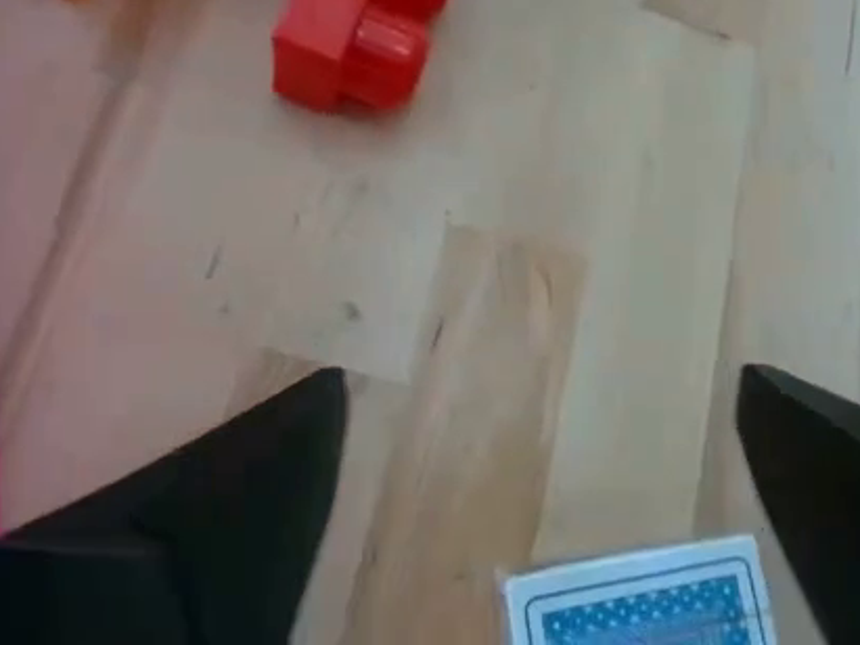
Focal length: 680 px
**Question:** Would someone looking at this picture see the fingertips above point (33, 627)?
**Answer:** yes

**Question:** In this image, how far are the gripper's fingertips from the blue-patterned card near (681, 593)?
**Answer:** 9.8 cm

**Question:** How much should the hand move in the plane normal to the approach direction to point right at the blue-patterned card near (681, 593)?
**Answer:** 4.0 cm to the right, 8.1 cm down

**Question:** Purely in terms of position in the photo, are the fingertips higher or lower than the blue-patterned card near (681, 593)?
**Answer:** higher

